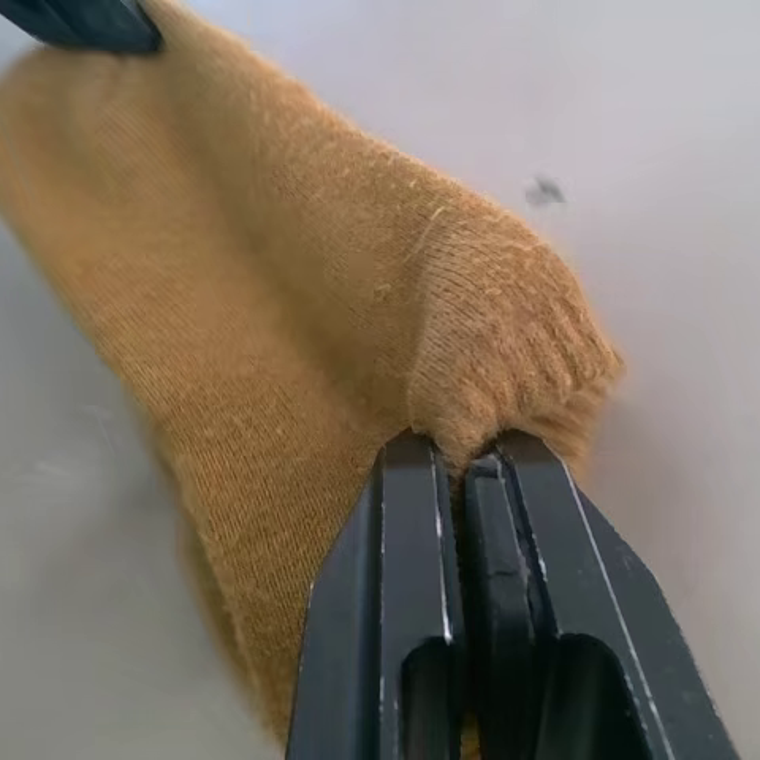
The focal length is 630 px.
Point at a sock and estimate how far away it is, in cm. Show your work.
Pixel: (298, 296)
Opposite edges: (138, 404), (500, 209)
Apparent size = sqrt((500 - 138)**2 + (404 - 209)**2) = 411 px
Actual size ~ 7.2 cm
Distance from the camera = focal length * actual size / apparent size = 630 * 7.2 / 411 = 11.0 cm
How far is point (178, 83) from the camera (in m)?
0.15
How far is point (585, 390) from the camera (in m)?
0.09
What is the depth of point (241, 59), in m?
0.14
